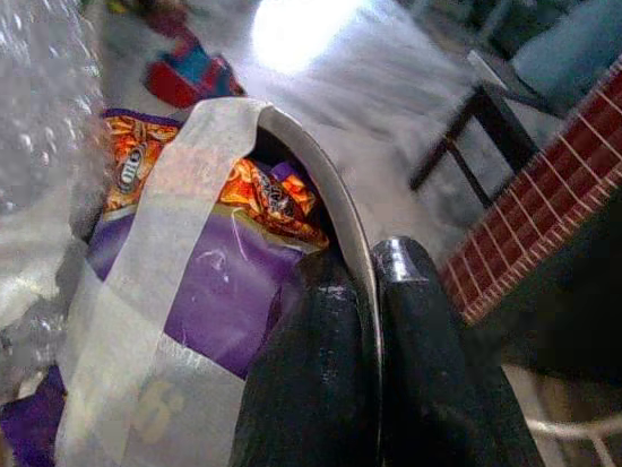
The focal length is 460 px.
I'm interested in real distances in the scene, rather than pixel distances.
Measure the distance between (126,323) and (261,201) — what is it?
0.04 meters

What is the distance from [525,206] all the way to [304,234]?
883 mm

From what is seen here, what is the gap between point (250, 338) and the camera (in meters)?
0.10

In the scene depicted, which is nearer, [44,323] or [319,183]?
[319,183]

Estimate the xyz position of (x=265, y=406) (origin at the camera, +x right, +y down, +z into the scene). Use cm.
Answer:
(-0.6, 2.2, 5.9)

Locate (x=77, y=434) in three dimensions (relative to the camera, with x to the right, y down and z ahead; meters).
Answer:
(-0.058, 0.050, 0.115)

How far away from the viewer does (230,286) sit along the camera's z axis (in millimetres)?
104

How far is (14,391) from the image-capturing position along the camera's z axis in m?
0.14

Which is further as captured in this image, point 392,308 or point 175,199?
point 175,199

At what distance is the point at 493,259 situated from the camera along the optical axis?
93.2 cm

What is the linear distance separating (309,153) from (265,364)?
5.7cm

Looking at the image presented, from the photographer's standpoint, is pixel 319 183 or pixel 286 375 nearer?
pixel 286 375

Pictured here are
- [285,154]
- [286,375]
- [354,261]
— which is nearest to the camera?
[286,375]

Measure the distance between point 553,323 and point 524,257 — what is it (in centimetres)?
21.5

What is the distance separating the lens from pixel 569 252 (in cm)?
82.8

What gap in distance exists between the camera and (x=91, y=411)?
0.11m

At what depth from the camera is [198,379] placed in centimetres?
10.0

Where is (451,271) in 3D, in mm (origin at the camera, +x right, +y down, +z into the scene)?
(319, 87, 1037)

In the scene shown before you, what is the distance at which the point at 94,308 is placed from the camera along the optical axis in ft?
0.40

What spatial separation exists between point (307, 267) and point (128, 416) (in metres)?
0.06

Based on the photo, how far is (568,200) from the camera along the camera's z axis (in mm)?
799

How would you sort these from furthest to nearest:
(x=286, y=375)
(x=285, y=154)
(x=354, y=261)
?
(x=285, y=154)
(x=354, y=261)
(x=286, y=375)
